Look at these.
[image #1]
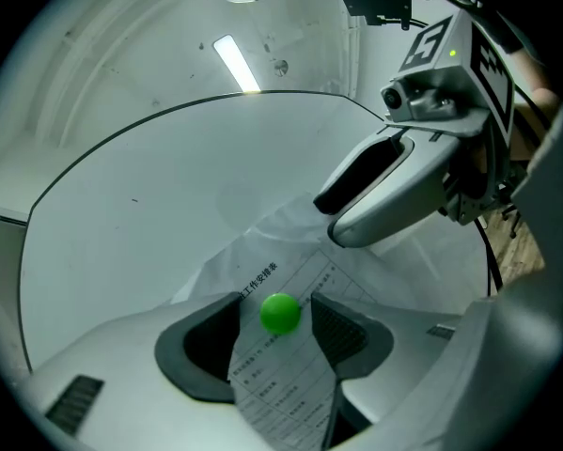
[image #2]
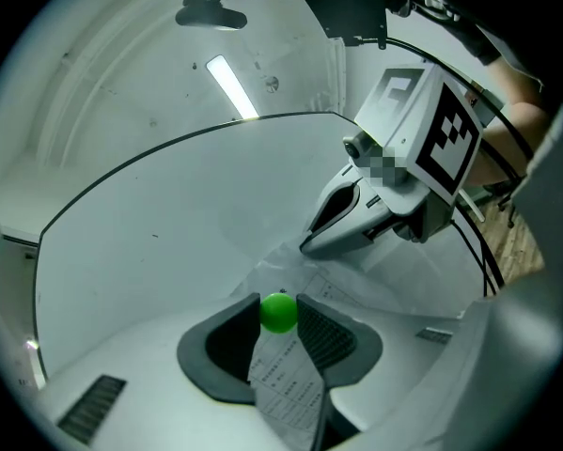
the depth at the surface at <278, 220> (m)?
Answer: 0.190
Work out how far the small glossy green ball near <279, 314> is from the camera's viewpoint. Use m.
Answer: 0.107
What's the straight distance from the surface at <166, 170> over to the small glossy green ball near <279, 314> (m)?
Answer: 0.306
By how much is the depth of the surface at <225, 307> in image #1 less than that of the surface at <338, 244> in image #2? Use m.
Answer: 0.060
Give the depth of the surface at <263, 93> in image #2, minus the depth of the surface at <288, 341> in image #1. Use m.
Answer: 1.707
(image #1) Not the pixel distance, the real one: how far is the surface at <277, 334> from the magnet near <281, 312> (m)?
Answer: 0.018
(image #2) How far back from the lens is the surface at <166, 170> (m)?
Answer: 0.219
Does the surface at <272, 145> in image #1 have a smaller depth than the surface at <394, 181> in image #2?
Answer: Nope
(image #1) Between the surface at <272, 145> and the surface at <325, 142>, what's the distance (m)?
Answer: 0.101
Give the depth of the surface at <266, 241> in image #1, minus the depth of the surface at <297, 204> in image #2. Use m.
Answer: -0.087
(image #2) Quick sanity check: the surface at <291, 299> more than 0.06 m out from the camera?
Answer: Yep
